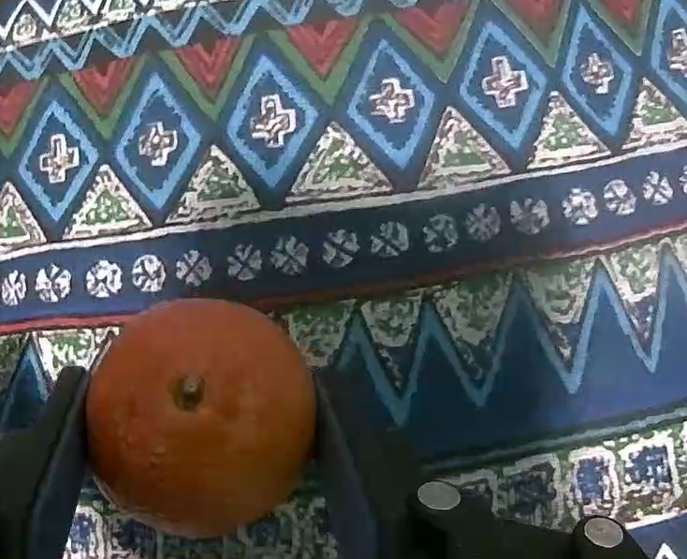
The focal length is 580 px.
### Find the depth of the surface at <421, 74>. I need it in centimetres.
16.8 cm

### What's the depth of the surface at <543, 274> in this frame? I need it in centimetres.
15.8 cm

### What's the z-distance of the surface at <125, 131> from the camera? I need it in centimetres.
16.6 cm

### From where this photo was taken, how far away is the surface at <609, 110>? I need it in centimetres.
16.4 cm

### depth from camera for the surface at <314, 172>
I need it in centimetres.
16.7 cm

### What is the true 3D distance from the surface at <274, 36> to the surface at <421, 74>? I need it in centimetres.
4.7 cm

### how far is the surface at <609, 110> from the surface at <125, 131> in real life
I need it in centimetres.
15.4 cm

